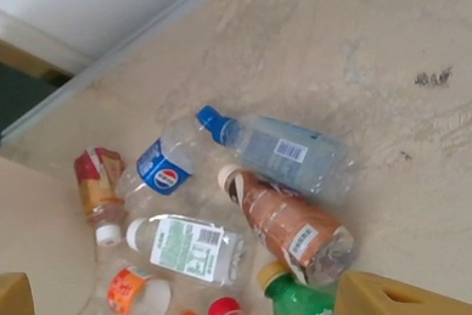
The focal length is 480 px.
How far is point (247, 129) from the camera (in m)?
0.484
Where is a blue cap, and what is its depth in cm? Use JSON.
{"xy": [214, 122], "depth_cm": 54.2}
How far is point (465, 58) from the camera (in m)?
0.412
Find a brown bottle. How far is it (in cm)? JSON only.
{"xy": [290, 225], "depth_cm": 40.5}
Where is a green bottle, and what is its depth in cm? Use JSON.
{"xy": [301, 308], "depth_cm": 38.5}
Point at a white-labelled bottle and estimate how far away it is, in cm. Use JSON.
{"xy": [307, 161], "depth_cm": 42.4}
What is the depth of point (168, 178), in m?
0.561
